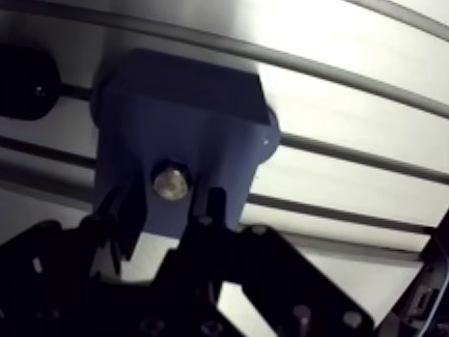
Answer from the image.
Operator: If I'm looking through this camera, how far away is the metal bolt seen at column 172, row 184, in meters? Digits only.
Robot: 0.180
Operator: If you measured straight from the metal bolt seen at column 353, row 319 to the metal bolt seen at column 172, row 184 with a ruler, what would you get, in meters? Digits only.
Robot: 0.111
